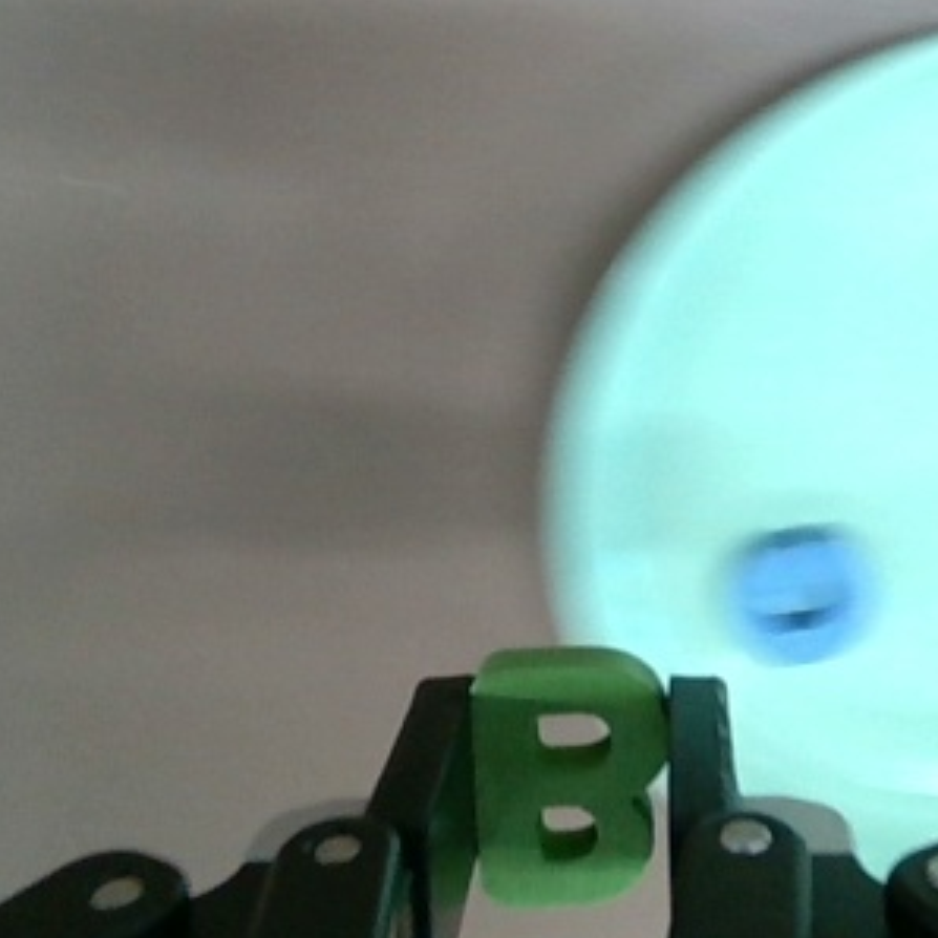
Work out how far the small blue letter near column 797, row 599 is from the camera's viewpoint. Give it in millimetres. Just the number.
272
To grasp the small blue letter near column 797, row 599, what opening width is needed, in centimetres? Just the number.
3.1
